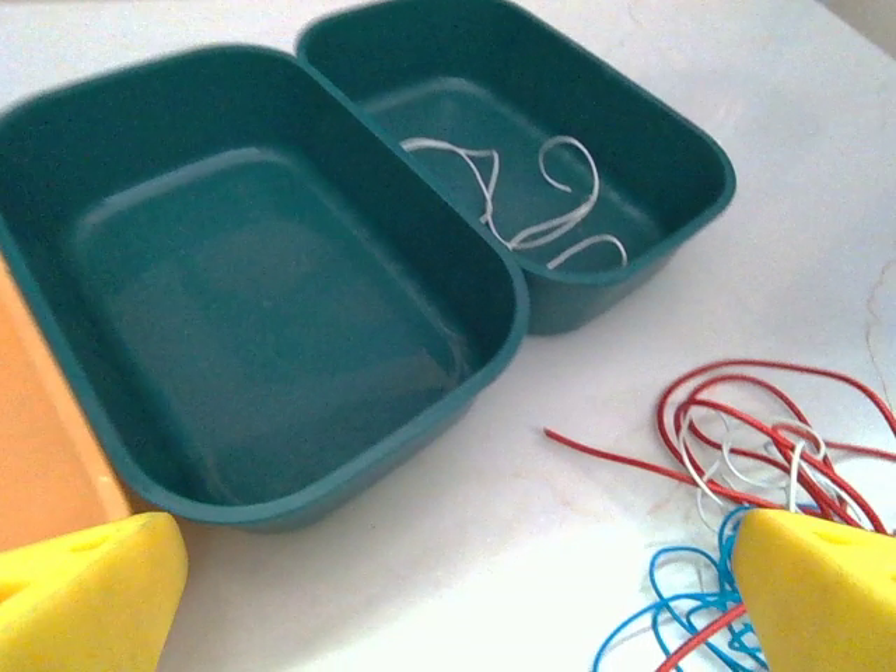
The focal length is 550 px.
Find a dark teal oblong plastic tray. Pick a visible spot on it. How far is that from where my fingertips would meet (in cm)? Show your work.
Where the fingertips would meet: at (458, 540), depth ~ 9.4 cm
Dark teal oblong plastic tray: at (269, 311), depth ~ 28.0 cm
Forward = object depth - fingertip depth = 28.0 - 9.4 = 18.6 cm
Right of the fingertips ~ -9.3 cm
Down from the fingertips ~ -4.7 cm
Distance = sqrt(forward**2 + right**2 + down**2) = sqrt(18.6**2 + (-9.3)**2 + (-4.7)**2) = 21.3 cm
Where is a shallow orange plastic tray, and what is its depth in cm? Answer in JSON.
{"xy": [60, 489], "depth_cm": 21.9}
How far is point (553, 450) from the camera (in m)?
0.261
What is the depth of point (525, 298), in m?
0.220
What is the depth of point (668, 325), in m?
0.312
